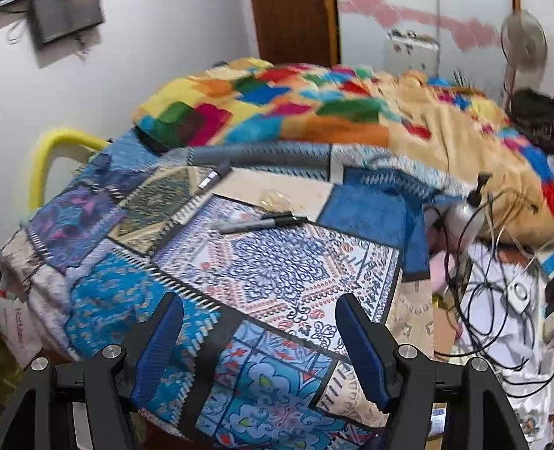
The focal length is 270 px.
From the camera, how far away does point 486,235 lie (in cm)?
41.3

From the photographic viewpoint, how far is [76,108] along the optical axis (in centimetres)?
96.0

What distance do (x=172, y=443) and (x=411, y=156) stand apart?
89.8 cm

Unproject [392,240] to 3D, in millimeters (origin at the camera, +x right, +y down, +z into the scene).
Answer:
(163, 22, 353)

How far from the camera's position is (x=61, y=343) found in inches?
13.08

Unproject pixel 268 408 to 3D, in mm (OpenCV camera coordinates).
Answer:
(-5, 204, 246)

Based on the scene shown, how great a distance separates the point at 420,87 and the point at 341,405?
3.569 feet

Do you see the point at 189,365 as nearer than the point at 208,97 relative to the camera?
Yes

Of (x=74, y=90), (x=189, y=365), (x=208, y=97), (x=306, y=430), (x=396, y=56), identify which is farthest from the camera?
(x=396, y=56)

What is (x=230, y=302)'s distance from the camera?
310 millimetres

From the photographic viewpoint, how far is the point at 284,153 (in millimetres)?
550

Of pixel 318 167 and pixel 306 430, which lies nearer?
pixel 306 430

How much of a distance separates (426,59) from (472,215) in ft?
4.80

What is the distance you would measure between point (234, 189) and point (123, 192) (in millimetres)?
252

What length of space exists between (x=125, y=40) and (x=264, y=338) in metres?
1.68

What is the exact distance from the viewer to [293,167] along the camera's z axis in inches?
21.66

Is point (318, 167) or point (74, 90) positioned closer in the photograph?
point (318, 167)

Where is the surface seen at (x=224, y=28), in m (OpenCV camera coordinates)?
(-0.438, -1.810, 1.928)

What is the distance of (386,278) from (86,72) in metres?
1.52

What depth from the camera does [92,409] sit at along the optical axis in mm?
46

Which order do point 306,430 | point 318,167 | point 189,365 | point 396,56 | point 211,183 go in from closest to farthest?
point 306,430 < point 189,365 < point 211,183 < point 318,167 < point 396,56

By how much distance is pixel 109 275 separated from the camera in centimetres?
35.0

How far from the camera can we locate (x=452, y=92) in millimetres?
871
